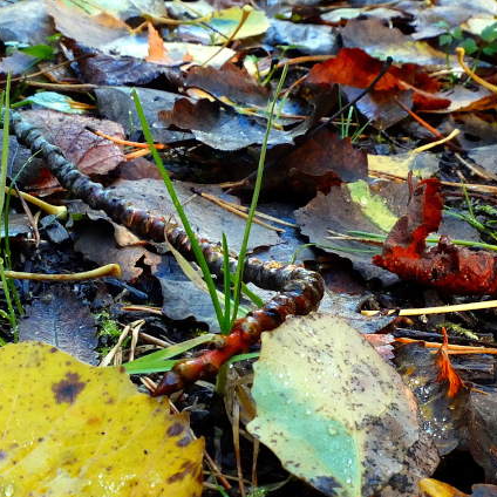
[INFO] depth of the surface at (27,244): 14.9 centimeters
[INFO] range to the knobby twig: 13.5 centimeters
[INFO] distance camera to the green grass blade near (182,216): 11.6 centimeters
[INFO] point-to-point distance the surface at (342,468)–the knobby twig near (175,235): 5.2 centimeters
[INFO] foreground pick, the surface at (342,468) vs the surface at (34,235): The surface at (342,468)
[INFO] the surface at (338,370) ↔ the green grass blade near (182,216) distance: 3.0 centimeters
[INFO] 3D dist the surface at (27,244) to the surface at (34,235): 0.2 centimeters
